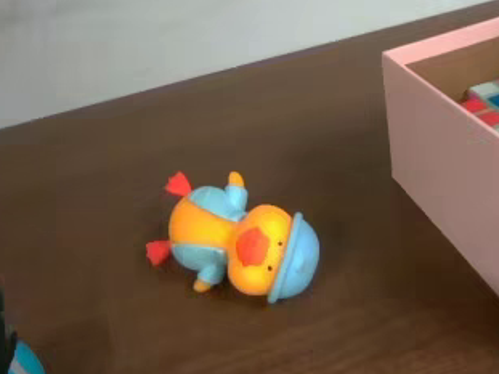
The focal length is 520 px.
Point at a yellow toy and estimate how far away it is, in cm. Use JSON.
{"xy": [255, 244], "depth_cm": 29.1}
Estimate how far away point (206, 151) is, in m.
0.47
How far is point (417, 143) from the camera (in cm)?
33.6
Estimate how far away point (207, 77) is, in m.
0.62
